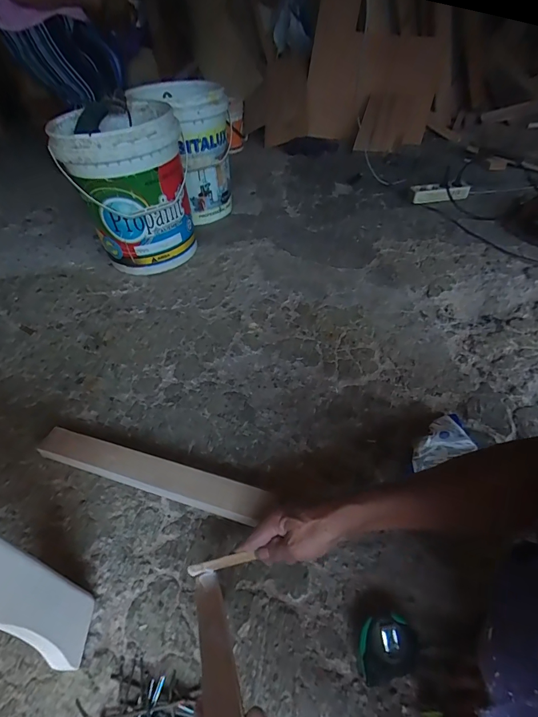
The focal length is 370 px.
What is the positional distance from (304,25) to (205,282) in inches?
59.54

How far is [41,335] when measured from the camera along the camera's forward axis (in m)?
0.907

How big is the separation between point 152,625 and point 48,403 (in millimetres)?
480

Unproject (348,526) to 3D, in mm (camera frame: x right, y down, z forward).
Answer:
(88, 187, 415)

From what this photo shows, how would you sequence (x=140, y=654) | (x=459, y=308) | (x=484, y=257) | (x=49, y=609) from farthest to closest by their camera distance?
(x=484, y=257), (x=459, y=308), (x=140, y=654), (x=49, y=609)

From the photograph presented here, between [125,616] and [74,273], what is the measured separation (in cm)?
92.1

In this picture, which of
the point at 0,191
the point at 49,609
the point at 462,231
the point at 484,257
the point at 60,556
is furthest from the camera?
the point at 0,191

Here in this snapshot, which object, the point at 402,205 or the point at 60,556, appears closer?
the point at 60,556

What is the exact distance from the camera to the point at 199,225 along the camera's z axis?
119.9 centimetres

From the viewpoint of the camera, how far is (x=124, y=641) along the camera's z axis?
1.566 ft

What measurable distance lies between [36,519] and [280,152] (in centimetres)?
158.7

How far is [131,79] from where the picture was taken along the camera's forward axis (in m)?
1.525

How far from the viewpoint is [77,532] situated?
580 millimetres

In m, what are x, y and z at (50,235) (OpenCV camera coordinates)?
(-0.763, -0.430, 1.302)

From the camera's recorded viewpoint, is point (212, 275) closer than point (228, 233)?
Yes

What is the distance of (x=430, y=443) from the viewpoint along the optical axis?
1.965 feet

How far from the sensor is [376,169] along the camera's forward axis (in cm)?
144.0

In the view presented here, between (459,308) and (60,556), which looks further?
(459,308)

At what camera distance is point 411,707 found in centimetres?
42.0

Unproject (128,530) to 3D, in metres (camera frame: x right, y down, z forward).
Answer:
(-0.217, 0.266, 0.577)

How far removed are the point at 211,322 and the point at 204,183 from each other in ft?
1.741

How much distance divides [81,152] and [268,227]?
22.47 inches

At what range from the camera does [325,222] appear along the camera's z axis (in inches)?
48.36
